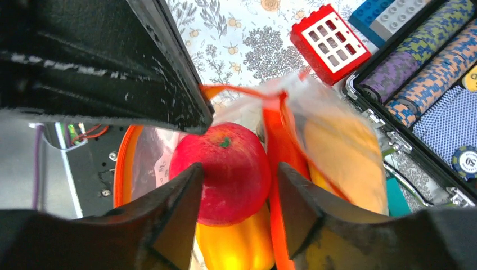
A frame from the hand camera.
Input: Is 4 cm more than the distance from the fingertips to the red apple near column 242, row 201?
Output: yes
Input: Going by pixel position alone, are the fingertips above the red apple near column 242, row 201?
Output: yes
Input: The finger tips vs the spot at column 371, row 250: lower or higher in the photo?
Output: higher
